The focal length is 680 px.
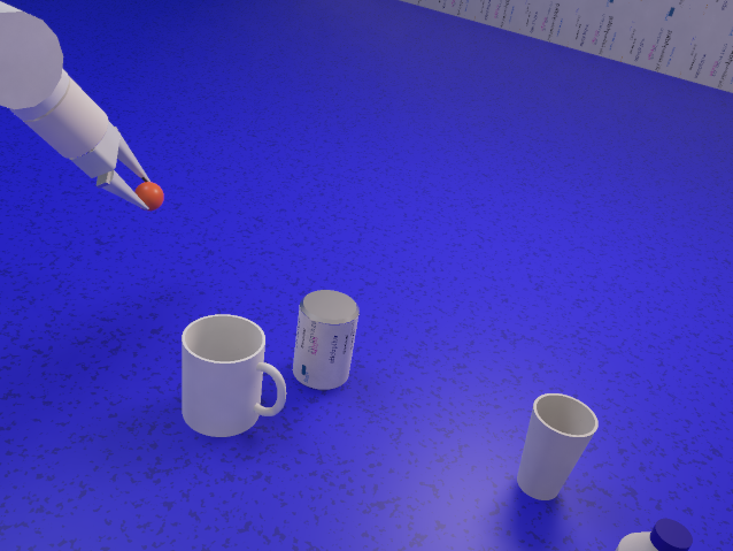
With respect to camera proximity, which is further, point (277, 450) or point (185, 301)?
point (185, 301)

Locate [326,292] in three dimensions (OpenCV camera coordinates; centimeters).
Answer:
(-5.0, 2.2, 85.6)

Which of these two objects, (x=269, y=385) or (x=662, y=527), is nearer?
(x=662, y=527)

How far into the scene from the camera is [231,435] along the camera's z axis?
76.8cm

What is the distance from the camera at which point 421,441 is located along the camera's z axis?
80.9 centimetres

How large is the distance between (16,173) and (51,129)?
23.17 inches

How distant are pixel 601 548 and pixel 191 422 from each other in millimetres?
464

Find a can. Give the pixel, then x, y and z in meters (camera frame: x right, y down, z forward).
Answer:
(325,339), at (-0.049, 0.078, 0.816)

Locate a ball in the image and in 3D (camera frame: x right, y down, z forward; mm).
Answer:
(151, 194), at (-292, -109, 914)

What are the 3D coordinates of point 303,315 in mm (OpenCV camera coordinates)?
(-76, 49, 817)

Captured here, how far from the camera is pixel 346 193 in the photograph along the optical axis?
4.603 ft

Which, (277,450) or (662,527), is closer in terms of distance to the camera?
(662,527)

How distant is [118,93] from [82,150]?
104.6cm

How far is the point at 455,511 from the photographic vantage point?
72.4 centimetres

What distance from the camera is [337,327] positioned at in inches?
31.84

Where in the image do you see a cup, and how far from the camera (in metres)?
(552, 445), 0.709 metres

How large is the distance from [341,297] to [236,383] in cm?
18.7

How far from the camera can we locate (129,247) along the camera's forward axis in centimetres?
109.5

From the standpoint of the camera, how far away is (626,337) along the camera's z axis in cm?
107.8

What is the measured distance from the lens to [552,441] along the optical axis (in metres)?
0.71
